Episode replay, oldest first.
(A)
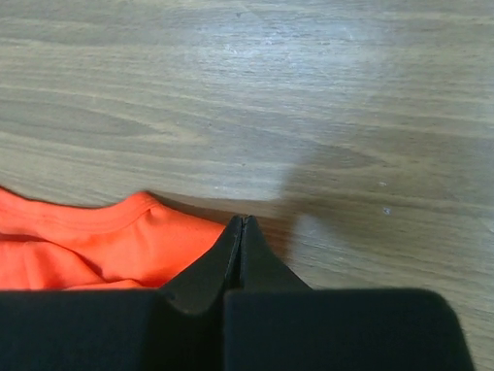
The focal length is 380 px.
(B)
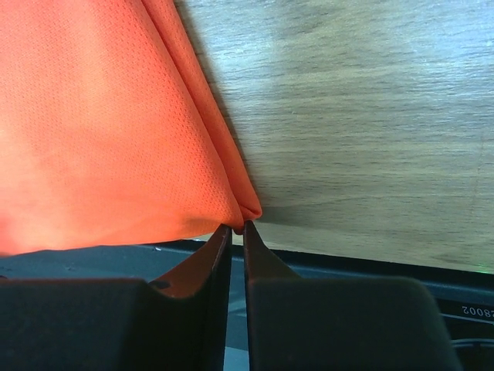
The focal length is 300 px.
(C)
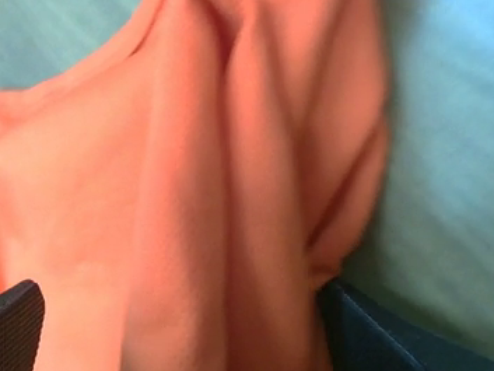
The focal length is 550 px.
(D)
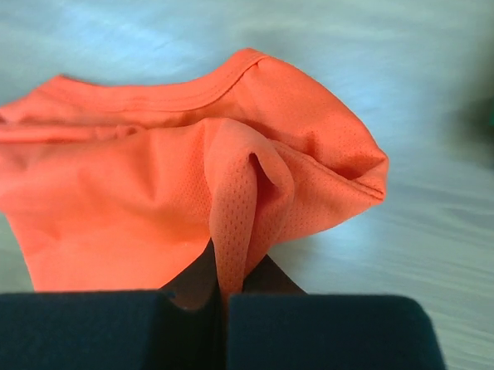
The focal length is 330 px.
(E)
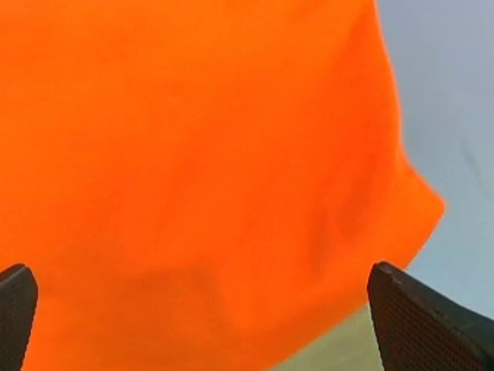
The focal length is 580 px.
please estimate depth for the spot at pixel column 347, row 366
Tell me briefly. 39.7 cm, roughly.
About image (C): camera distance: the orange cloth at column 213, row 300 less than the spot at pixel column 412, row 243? Yes.
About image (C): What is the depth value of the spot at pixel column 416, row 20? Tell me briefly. 13.5 cm, roughly.
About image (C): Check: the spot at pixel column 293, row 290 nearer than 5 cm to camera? No.
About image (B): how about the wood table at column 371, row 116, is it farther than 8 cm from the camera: Yes.
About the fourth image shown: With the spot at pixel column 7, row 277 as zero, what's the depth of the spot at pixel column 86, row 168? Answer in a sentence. That's about -7.0 cm.
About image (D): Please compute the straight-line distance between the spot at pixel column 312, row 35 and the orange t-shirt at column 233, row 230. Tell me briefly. About 14.4 cm apart.
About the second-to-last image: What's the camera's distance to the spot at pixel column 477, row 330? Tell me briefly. Estimated at 24.8 cm.
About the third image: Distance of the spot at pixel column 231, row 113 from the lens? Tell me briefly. Maybe 12.7 cm.
